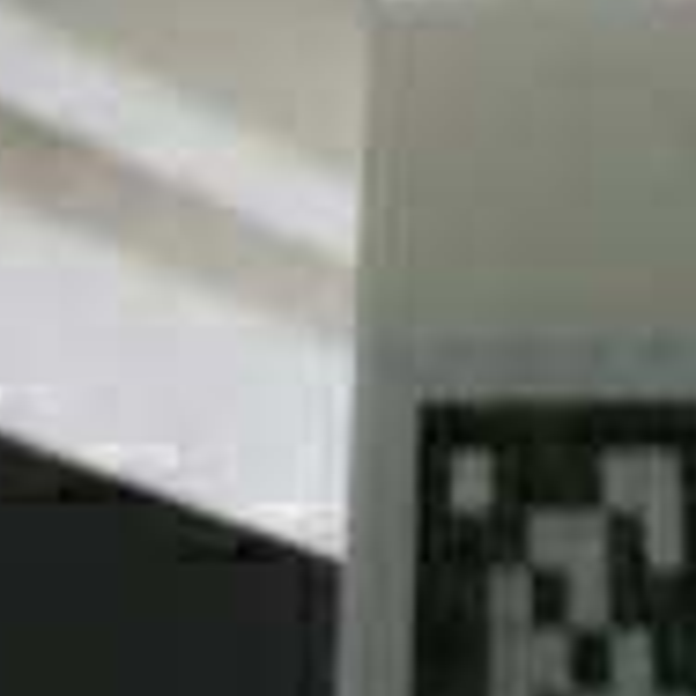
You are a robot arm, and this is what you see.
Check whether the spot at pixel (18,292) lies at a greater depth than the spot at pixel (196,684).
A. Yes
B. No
B. No
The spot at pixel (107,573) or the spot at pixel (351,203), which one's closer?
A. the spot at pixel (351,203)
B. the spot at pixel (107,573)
A. the spot at pixel (351,203)
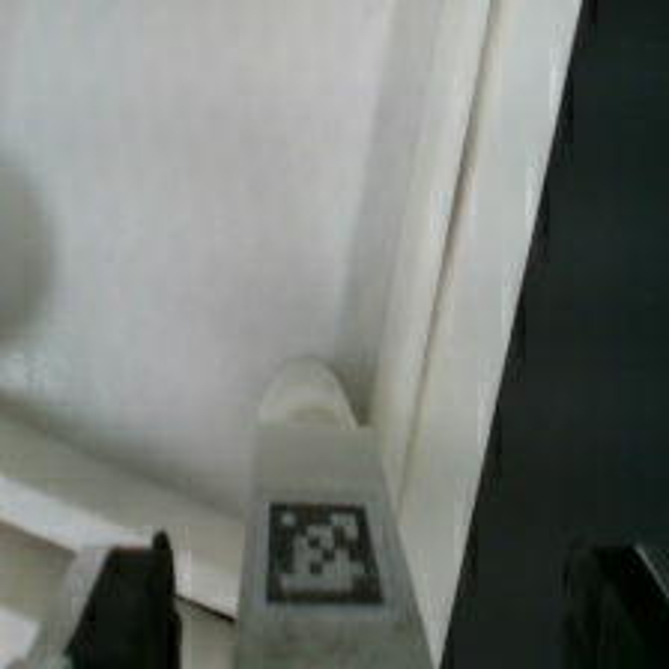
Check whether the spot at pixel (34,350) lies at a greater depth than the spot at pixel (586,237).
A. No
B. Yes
A. No
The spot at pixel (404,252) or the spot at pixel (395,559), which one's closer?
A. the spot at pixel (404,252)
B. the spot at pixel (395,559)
B. the spot at pixel (395,559)
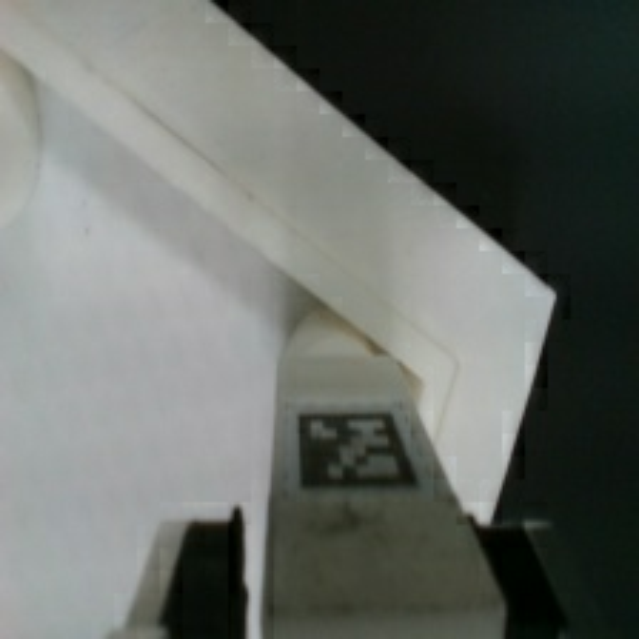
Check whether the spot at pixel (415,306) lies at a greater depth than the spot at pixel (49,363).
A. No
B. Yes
A. No
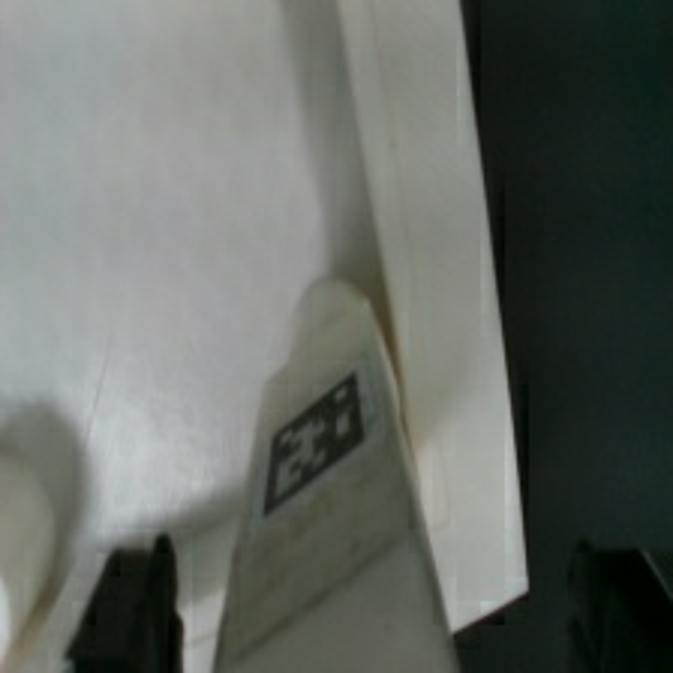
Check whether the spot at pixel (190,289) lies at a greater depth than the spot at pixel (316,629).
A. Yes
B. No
A. Yes
